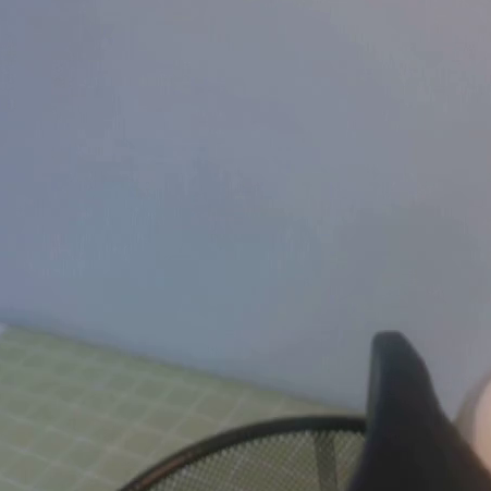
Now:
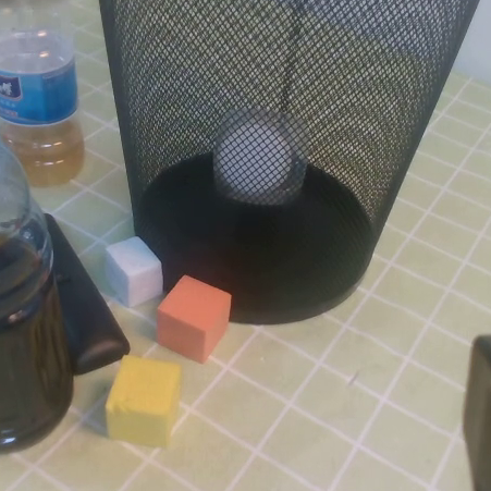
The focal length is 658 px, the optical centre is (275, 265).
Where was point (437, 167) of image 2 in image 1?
out of view
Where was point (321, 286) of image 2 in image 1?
out of view
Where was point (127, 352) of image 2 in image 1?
out of view
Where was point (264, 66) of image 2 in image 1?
out of view
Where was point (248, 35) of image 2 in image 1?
out of view
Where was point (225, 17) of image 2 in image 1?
out of view
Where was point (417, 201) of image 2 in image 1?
out of view
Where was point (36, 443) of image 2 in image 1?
out of view
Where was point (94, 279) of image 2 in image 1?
out of view
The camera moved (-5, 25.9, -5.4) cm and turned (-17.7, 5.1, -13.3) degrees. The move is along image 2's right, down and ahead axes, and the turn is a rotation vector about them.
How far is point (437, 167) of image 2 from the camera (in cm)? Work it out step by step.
In image 1: out of view, so can't triangulate
Depth by eye ≈ 63.6 cm
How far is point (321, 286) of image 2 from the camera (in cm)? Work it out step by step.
In image 1: out of view, so can't triangulate
Depth by eye ≈ 46.8 cm
